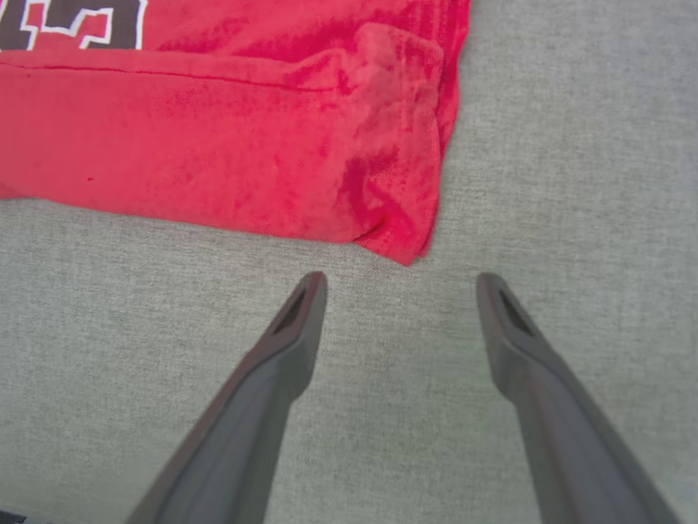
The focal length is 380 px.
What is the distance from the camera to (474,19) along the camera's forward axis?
0.157 m

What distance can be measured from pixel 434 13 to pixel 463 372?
143mm

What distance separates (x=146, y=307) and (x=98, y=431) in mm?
59

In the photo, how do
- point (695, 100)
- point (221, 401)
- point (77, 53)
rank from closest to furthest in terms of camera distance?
1. point (221, 401)
2. point (695, 100)
3. point (77, 53)

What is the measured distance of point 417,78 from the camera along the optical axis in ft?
0.464

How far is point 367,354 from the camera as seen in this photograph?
0.153m

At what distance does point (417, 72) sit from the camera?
0.142 metres

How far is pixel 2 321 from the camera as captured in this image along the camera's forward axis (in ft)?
0.593

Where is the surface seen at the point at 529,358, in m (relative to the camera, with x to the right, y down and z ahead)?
(0.038, 0.020, 0.076)

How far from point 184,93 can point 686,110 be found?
8.30 inches

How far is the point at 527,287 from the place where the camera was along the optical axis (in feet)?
0.476

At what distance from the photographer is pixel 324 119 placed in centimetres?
15.1

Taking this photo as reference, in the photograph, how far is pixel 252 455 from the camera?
0.217 ft

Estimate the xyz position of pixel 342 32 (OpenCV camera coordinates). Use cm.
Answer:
(-0.2, -9.4, 15.5)

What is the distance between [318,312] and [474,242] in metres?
0.080

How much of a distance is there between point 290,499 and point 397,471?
4.5 cm

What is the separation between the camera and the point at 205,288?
0.164m

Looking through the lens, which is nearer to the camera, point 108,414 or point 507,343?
point 507,343

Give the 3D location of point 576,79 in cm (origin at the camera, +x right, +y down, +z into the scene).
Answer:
(9.6, -7.7, 14.9)

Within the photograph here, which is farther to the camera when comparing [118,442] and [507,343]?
[118,442]

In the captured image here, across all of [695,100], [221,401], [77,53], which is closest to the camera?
[221,401]

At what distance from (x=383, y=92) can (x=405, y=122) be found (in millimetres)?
13

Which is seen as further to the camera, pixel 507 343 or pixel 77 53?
pixel 77 53
